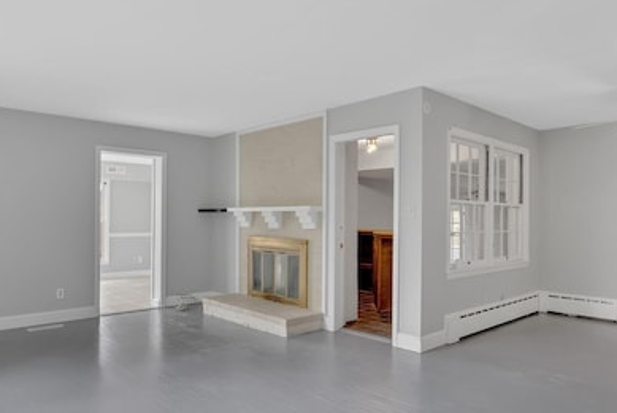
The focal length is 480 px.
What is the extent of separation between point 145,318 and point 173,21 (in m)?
3.95

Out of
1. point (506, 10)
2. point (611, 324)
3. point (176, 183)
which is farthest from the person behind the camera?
point (176, 183)

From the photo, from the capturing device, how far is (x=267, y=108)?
543cm

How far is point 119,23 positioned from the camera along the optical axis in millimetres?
3108

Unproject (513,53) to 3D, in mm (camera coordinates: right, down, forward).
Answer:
(1476, -1097, 3430)

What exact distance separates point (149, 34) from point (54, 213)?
3.36 m

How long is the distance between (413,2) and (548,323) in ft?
14.5

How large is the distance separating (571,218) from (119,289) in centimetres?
705

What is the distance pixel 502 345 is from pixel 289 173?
3.06 metres

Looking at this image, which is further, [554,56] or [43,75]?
[43,75]

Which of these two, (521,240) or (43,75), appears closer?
(43,75)

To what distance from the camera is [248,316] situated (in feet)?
18.1

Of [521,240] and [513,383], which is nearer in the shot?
[513,383]

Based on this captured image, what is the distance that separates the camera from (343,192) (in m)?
5.32

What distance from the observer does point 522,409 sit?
307 centimetres

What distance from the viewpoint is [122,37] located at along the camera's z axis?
11.0ft

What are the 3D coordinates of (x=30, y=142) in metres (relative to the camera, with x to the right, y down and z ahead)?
(-3.11, -0.72, 5.66)

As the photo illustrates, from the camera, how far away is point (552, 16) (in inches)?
110

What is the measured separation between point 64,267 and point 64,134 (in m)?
1.57

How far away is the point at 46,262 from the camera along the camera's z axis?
18.7ft

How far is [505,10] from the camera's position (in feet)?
9.01

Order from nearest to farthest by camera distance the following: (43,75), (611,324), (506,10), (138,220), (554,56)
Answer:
(506,10), (554,56), (43,75), (611,324), (138,220)

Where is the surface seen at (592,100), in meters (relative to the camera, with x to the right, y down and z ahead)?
(2.82, -1.04, 4.67)
